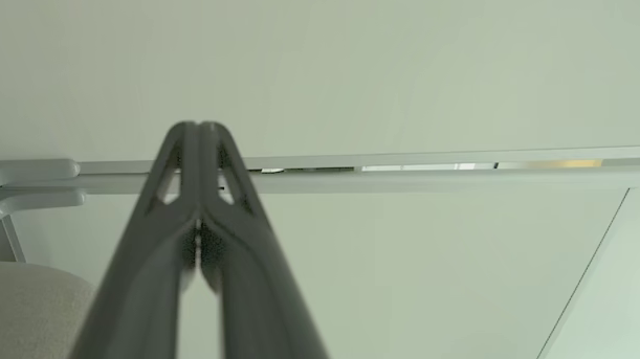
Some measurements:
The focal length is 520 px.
A string stretched from the point at (x=560, y=320) to the point at (x=31, y=82) would measure 120.5 cm.
The depth of the point at (x=468, y=109) is 90.3 cm.
The range from the camera to the point at (x=205, y=29) is 72.7 cm.
Of the point at (x=560, y=320) and the point at (x=31, y=82), the one in front from the camera's view is the point at (x=31, y=82).
